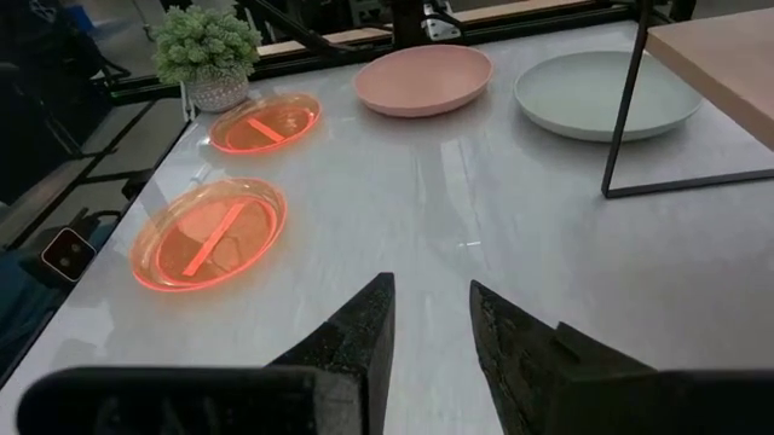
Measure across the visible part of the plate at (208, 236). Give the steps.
Physical span ≈ 15.8 cm
Edge pixels: (133, 272), (283, 197)
Span in pixels = sqrt((283 - 133)^2 + (272 - 197)^2) = 168 px
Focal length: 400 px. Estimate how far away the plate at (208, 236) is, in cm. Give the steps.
Depth = focal length * physical span / span in pixels = 400 * 15.8 / 168 = 37.6 cm
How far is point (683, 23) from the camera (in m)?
0.261
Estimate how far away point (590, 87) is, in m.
0.500
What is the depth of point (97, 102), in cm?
72.7
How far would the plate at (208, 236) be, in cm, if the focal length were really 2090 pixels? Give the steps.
Depth = focal length * physical span / span in pixels = 2090 * 15.8 / 168 = 196.6 cm
